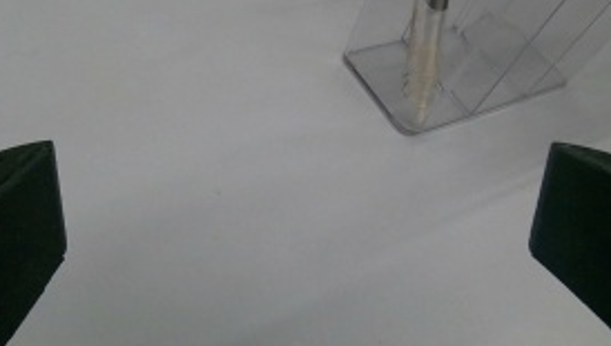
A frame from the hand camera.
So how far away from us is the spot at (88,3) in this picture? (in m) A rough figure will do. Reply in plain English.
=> The distance between the camera and the spot at (88,3) comes out to 0.23m.
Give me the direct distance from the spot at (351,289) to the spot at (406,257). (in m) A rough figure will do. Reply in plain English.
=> The spot at (406,257) lies at a distance from the spot at (351,289) of about 0.03m.
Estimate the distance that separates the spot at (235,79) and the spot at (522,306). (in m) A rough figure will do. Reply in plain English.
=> The distance separating the spot at (235,79) and the spot at (522,306) is roughly 0.15m.
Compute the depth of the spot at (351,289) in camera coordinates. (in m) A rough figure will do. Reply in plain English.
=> Relative to the camera, the spot at (351,289) sits at a depth of 0.18m.
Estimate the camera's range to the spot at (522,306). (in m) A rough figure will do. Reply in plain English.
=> The depth of the spot at (522,306) is 0.19m.
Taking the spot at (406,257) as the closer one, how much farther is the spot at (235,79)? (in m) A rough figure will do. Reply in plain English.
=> The spot at (235,79) sits deeper in the scene than the spot at (406,257), by 0.03m.
